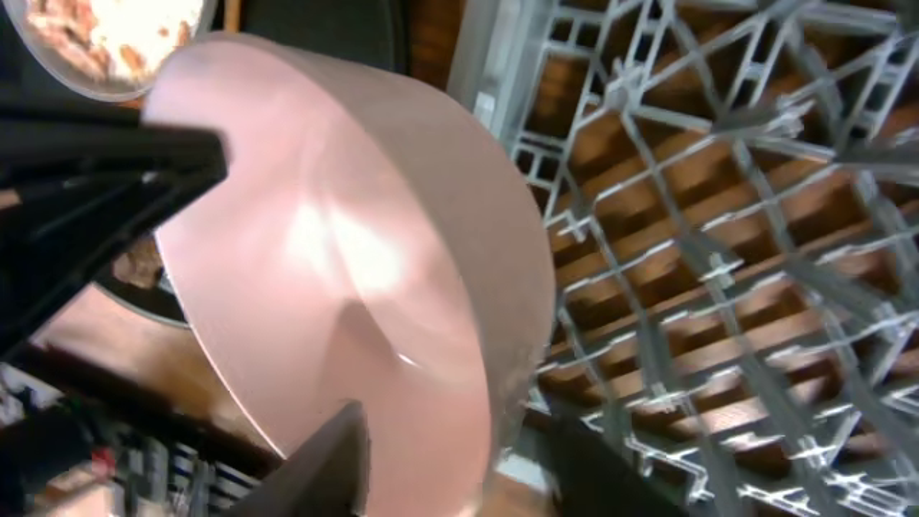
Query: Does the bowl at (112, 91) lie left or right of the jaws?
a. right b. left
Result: b.
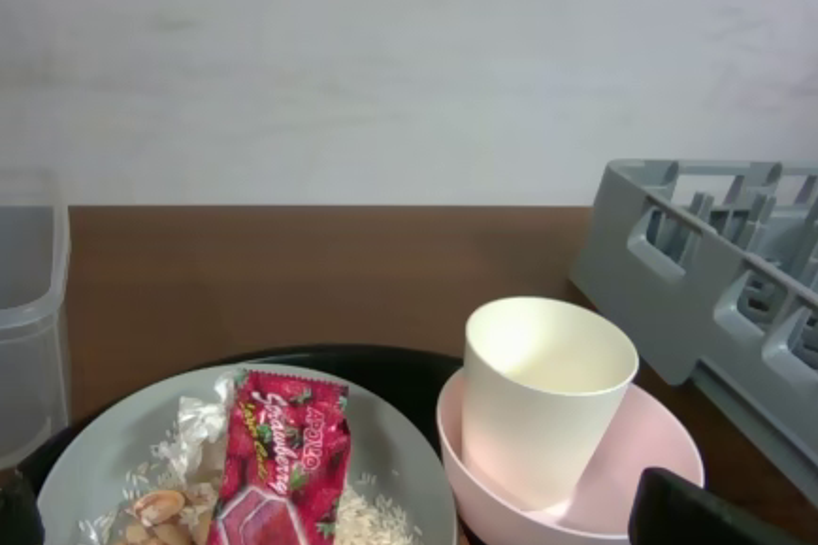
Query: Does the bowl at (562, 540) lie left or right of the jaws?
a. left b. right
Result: b.
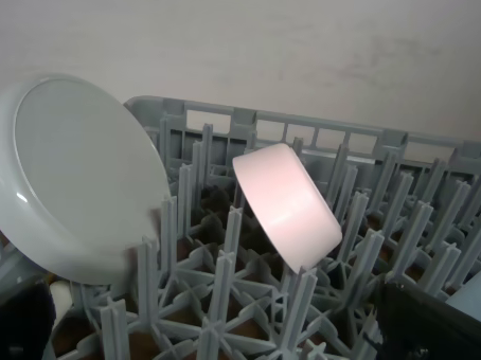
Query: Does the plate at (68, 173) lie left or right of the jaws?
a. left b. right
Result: a.
